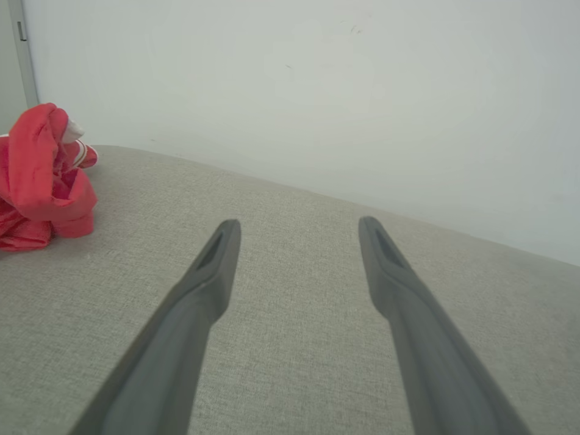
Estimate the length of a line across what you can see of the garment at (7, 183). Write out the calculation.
True size ≈ 9.6 cm
Edge pixels: (1, 137), (16, 251)
Size in the image = √((16 − 1)² + (251 − 137)²) = 115 px
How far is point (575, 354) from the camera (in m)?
0.308
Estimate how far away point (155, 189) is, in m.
0.380
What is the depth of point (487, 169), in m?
0.627
